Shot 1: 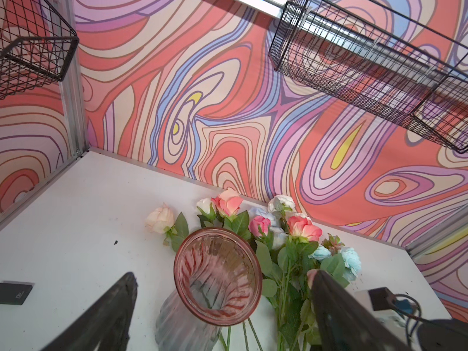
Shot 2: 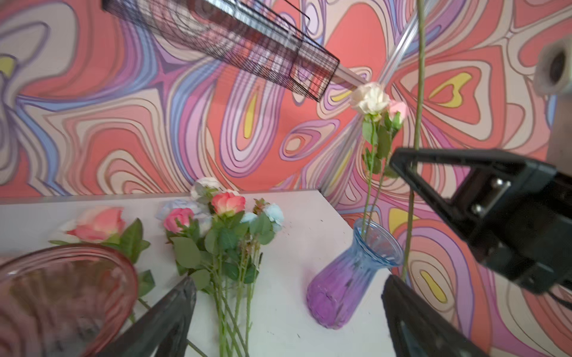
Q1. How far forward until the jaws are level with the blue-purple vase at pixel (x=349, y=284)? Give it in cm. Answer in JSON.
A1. {"estimate_cm": 19.3}

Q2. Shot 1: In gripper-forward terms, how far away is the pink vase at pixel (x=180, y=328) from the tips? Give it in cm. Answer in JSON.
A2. {"estimate_cm": 8.4}

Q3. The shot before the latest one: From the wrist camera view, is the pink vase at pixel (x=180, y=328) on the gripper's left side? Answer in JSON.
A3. {"estimate": true}

